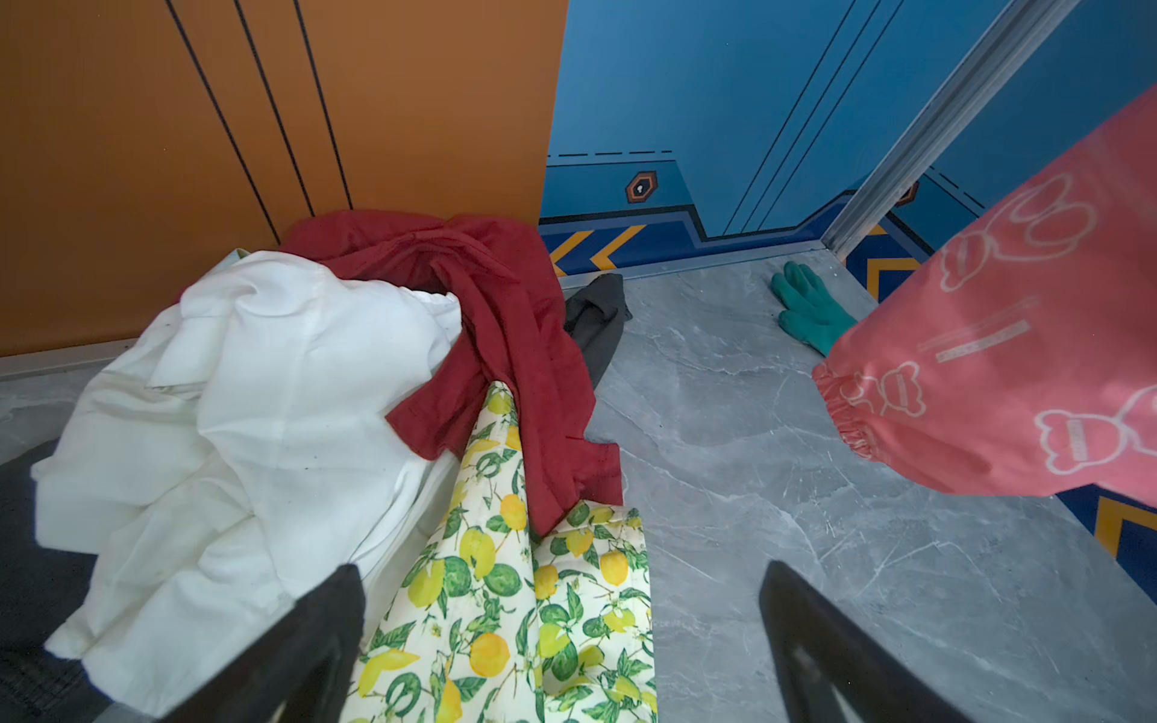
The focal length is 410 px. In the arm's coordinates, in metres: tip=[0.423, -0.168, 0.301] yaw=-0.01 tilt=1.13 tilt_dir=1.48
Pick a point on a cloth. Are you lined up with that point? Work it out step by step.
Cloth: pixel (484, 259)
Where the gripper would land if lowered straight down: (507, 651)
Error right in the picture ~ -0.049 m
Error up in the picture ~ 0.290 m
Picture right, in the arm's axes = (cos(yaw), sin(yaw)) = (cos(-0.01), sin(-0.01)) = (1.000, -0.010)
Picture up, in the arm's axes = (-sin(yaw), cos(yaw)) = (0.010, 1.000)
Move = error right * picture right + error up * picture up = -0.049 * (1.000, -0.010) + 0.290 * (0.010, 1.000) = (-0.046, 0.290) m
New position = tip + move = (0.423, -0.168) + (-0.046, 0.290) = (0.377, 0.122) m
Length of the move = sqrt((-0.046)**2 + 0.290**2) = 0.294 m
Lined up (within 0.02 m)? 0.294 >= 0.02, so no
